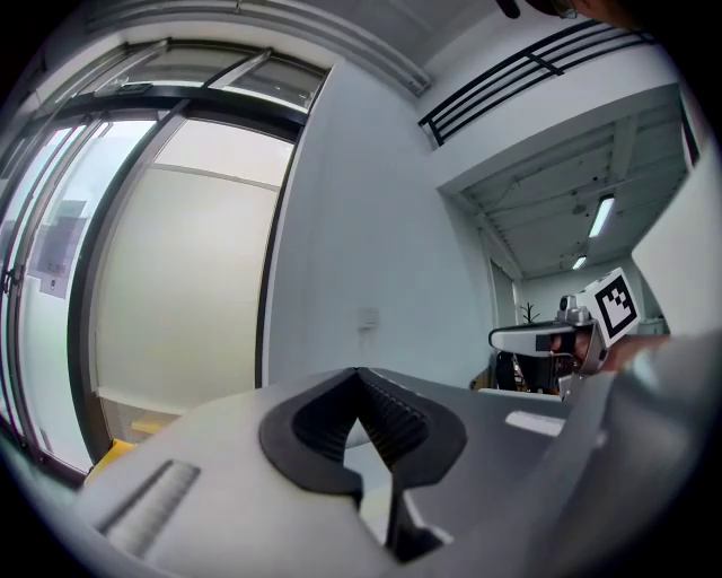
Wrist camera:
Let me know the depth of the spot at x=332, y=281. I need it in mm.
The depth is 610 mm.
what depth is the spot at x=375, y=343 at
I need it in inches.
26.8 in.
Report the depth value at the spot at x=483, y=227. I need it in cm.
205.2 cm.
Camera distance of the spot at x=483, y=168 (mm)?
It's 1113 mm away.
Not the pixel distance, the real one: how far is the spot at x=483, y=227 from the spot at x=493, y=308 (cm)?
Somewhere around 115.3 cm.
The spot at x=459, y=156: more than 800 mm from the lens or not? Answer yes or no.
Yes.
